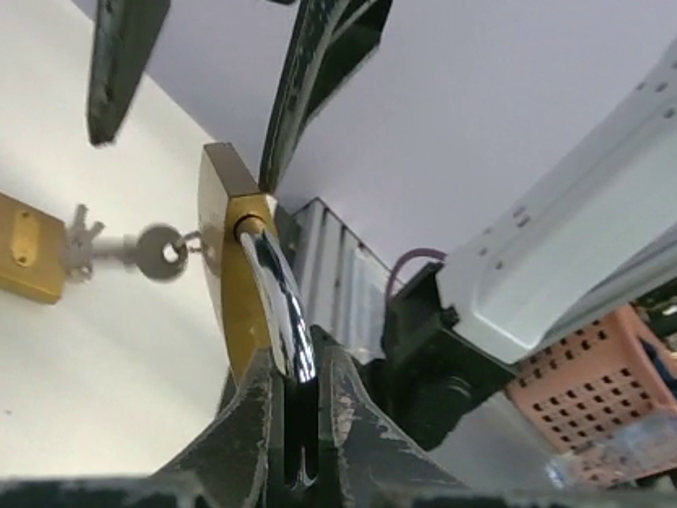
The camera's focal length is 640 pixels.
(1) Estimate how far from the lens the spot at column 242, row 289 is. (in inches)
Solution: 6.4
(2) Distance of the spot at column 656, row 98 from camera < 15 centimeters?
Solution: No
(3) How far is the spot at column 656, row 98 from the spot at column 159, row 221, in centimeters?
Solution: 32.0
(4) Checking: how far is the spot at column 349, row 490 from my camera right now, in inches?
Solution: 2.8
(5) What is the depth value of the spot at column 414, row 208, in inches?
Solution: 28.2
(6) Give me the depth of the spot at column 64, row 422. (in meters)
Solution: 0.296
